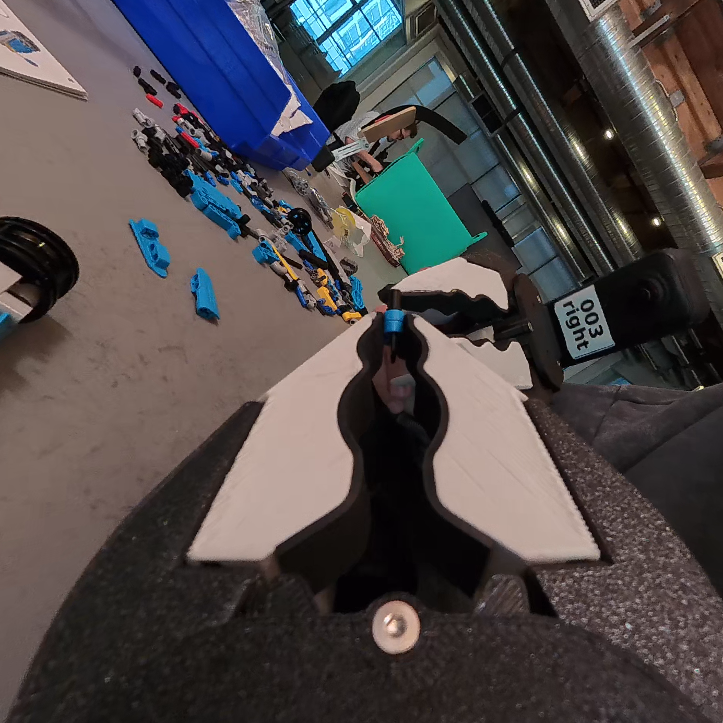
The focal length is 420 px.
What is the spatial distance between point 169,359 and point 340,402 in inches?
5.96

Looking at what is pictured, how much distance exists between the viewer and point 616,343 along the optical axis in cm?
23.0

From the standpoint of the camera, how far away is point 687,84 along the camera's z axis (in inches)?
129.77

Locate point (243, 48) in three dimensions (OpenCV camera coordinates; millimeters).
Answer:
(-127, -346, 476)

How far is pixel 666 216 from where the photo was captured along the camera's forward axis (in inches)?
132.06

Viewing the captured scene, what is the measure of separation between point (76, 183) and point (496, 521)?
0.899 ft

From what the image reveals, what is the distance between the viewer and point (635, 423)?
13.64 inches

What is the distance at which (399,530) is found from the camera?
0.26 meters

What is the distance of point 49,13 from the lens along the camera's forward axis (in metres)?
0.34

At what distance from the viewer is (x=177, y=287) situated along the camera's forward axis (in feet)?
0.85

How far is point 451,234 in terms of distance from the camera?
1437 mm

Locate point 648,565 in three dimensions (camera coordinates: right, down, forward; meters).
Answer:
(0.043, 0.030, 0.059)

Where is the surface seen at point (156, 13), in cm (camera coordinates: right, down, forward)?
(-22.3, -38.6, 48.6)

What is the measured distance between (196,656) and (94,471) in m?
0.12

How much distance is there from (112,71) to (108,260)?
0.26 meters

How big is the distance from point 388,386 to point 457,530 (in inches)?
8.92

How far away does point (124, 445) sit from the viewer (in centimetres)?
16.8

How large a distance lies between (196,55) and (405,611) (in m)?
0.61
